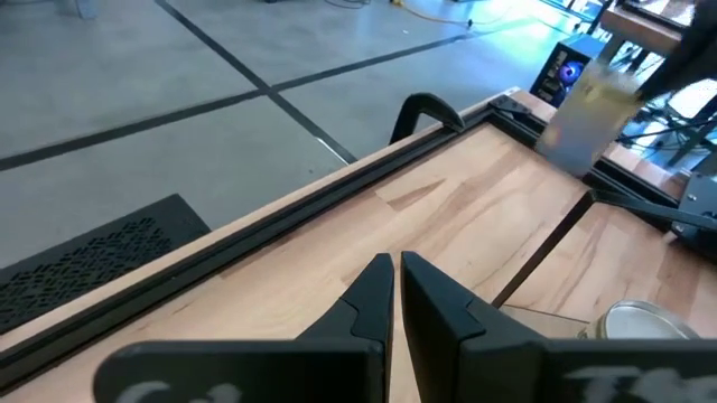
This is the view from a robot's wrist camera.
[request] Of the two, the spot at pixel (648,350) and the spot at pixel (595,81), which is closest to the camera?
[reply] The spot at pixel (648,350) is closer.
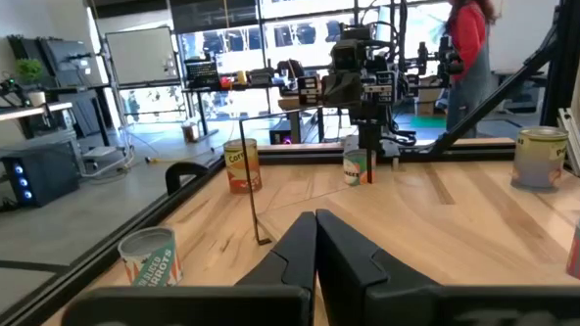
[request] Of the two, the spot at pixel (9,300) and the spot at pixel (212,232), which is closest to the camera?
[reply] The spot at pixel (212,232) is closer.
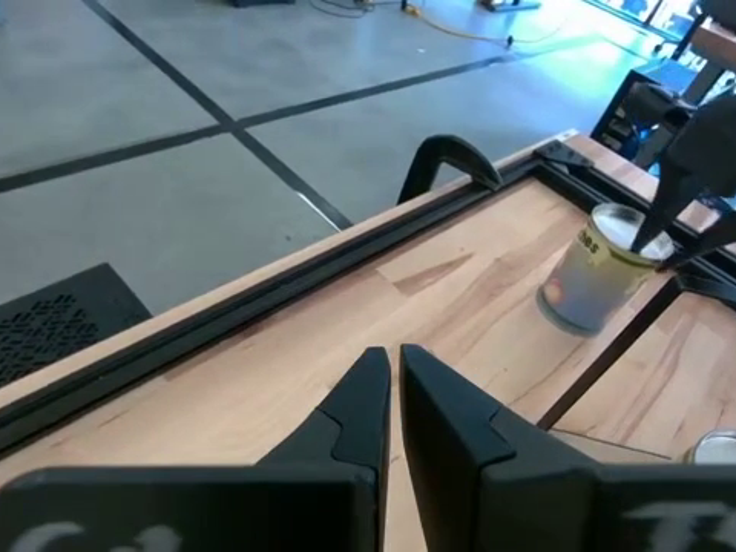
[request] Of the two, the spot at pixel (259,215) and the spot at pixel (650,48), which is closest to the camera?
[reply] The spot at pixel (259,215) is closer.
